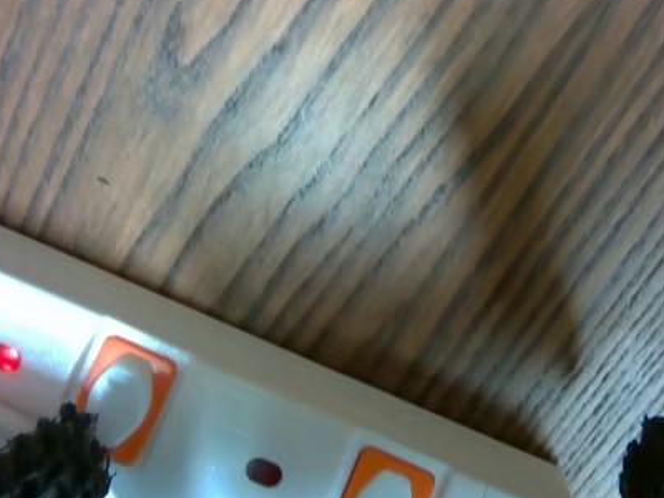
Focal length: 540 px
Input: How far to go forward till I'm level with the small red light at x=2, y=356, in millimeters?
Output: Counting only the direction the gripper points, the small red light at x=2, y=356 is ahead of the jaw tips by 12 mm.
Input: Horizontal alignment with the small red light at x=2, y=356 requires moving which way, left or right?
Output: Compared with the jaws, the small red light at x=2, y=356 is off to the left.
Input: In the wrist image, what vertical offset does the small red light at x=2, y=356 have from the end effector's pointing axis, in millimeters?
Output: The vertical component of the small red light at x=2, y=356's offset from the gripper axis, in the wrist image, is 9 mm up.
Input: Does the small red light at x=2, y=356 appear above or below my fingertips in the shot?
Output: The small red light at x=2, y=356 appears above the fingertips in the shot.
